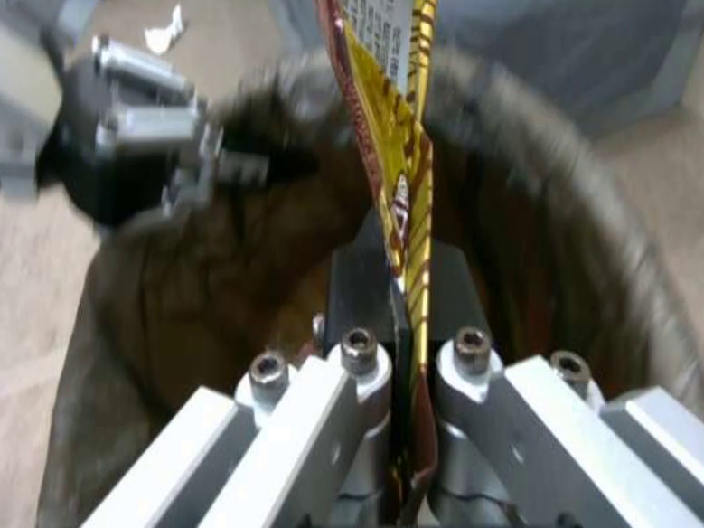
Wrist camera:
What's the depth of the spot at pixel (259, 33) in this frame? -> 1.40 meters
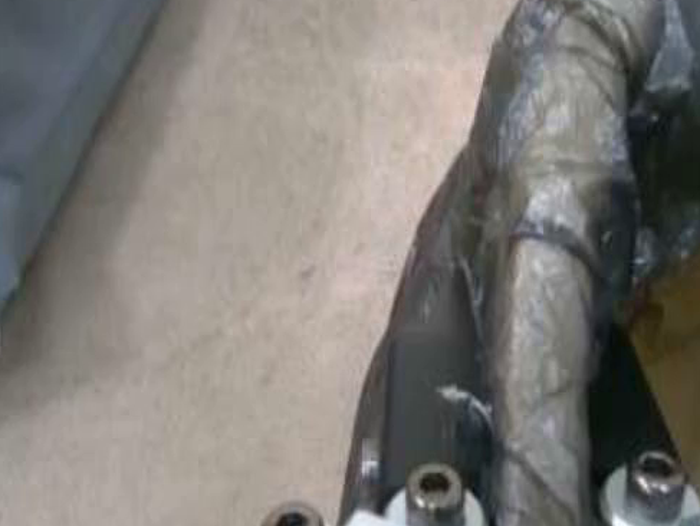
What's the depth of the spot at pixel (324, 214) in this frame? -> 0.70 meters
